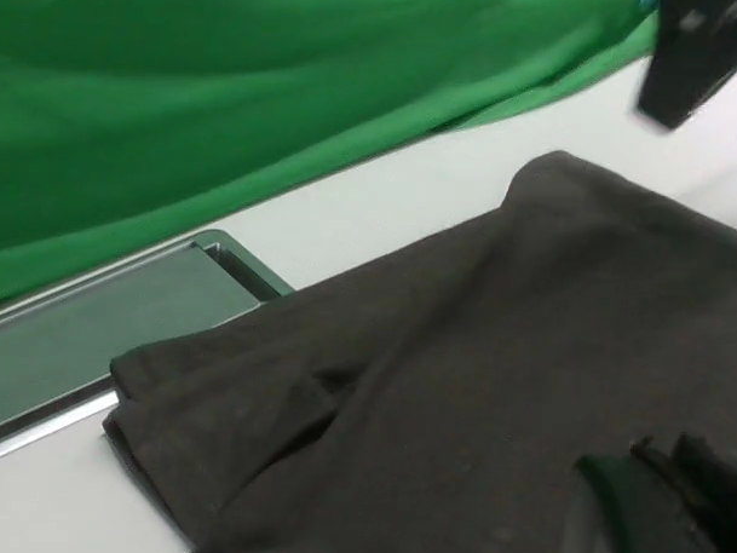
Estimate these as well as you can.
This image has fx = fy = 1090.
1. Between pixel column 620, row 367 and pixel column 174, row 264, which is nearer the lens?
Pixel column 620, row 367
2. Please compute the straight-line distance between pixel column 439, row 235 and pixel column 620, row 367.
16.1 centimeters
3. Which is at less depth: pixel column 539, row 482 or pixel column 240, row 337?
Pixel column 539, row 482
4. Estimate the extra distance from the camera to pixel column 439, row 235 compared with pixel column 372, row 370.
12.2 centimeters
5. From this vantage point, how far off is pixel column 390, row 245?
64.9 centimeters
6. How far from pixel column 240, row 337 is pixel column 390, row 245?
11.6 centimeters
